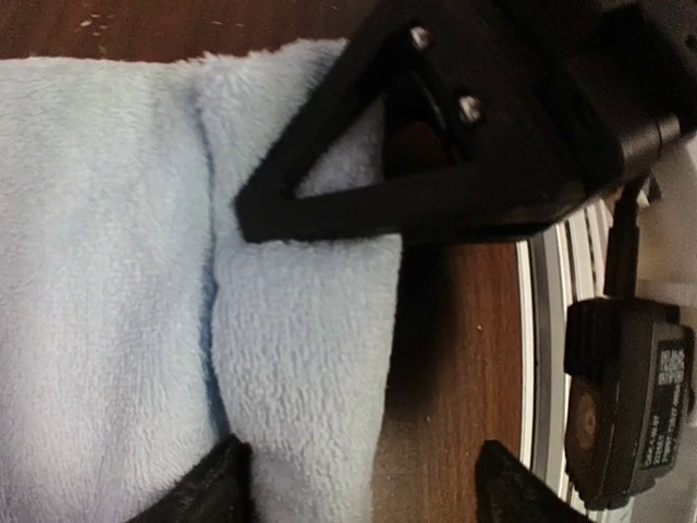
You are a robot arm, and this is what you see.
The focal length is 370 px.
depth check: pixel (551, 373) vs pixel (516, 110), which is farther pixel (551, 373)
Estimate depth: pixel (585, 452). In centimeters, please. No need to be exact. about 8 centimeters
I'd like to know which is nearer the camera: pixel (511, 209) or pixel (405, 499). pixel (511, 209)
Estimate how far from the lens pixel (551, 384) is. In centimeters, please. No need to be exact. about 17 centimeters
